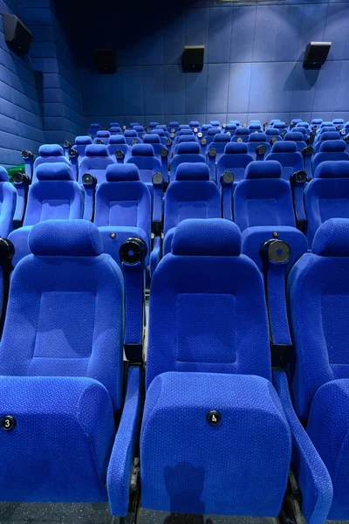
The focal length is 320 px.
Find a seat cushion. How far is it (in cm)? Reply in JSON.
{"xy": [214, 451], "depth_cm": 102.3}
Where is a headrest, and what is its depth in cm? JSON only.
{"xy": [65, 238], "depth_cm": 140.1}
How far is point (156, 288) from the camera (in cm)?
139.2
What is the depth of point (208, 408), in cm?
100.9
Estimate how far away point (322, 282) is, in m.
1.389
